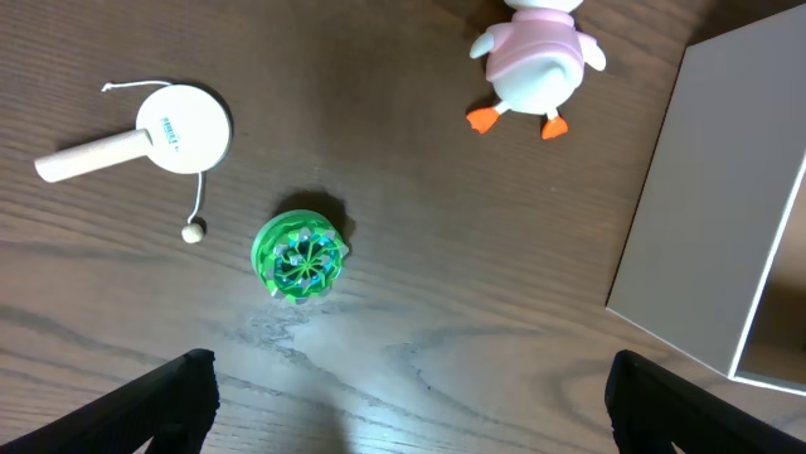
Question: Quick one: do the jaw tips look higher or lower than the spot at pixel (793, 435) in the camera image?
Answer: Higher.

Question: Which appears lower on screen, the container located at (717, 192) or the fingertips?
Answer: The fingertips.

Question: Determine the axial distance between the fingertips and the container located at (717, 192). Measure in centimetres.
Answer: Around 14.6 centimetres.

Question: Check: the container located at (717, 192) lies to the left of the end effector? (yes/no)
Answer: No.

